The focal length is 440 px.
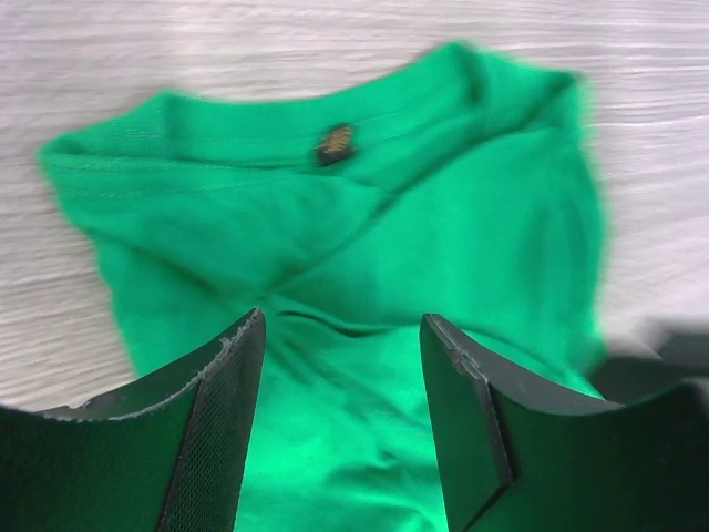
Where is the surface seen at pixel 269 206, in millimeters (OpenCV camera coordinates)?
(-33, -24, 168)

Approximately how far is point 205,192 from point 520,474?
0.14m

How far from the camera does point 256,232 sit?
0.17 m

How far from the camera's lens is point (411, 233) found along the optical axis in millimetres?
193

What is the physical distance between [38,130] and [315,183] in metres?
0.09

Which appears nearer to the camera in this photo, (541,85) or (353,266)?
(353,266)

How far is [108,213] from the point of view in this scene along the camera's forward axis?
0.478 feet

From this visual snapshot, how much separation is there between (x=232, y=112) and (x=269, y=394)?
10.9cm

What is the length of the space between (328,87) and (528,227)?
0.12 metres

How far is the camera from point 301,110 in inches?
6.81

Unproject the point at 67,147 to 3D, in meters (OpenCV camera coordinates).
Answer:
(-0.094, -0.039, 0.141)

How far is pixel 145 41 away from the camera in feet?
0.49

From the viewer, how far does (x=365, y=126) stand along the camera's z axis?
0.604ft

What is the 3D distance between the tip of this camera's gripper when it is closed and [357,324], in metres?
0.04

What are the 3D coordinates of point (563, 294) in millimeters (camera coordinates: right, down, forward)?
(114, 14, 237)

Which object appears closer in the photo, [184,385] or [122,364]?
[184,385]

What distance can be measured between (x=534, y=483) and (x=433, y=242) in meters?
0.14

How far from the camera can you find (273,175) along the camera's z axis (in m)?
0.17

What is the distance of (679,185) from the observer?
0.28 metres

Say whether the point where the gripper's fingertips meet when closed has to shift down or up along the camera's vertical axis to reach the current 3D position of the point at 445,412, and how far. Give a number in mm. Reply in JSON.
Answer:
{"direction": "down", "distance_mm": 19}

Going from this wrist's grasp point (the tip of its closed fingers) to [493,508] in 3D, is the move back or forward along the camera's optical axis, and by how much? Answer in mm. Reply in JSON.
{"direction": "back", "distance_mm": 71}

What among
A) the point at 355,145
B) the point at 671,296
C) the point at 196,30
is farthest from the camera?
the point at 671,296

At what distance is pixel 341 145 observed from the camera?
180 millimetres

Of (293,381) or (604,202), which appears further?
(604,202)

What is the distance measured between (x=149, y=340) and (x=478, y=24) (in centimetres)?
20.3

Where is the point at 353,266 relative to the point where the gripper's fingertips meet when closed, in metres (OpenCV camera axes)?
(0.003, -0.019, 0.032)

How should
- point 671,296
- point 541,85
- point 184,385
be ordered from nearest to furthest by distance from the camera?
point 184,385 → point 541,85 → point 671,296
